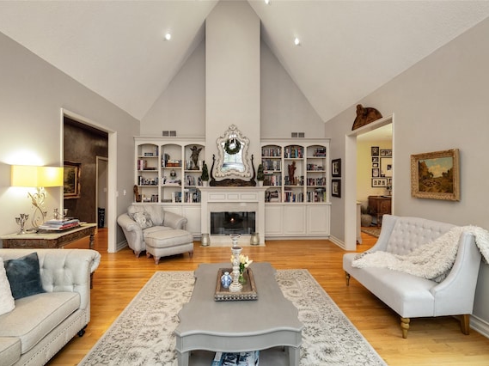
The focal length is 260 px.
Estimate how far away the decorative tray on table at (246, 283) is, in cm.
210.9
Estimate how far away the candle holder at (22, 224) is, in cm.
281.8
